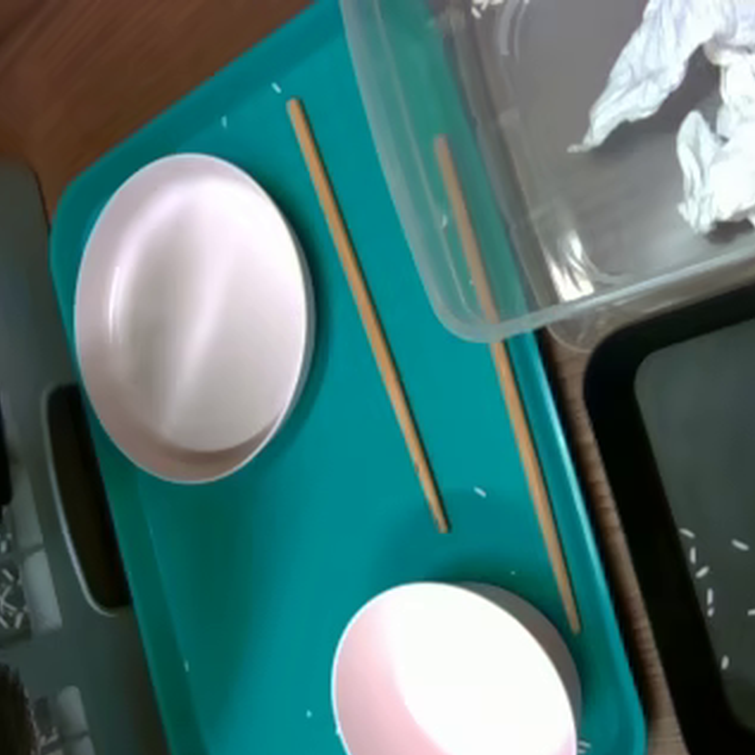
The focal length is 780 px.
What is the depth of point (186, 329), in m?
0.462
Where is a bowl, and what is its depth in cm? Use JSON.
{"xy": [456, 682], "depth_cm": 37.8}
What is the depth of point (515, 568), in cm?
36.6
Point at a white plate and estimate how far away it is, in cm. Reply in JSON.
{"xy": [196, 310], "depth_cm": 45.7}
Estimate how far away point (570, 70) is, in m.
0.334
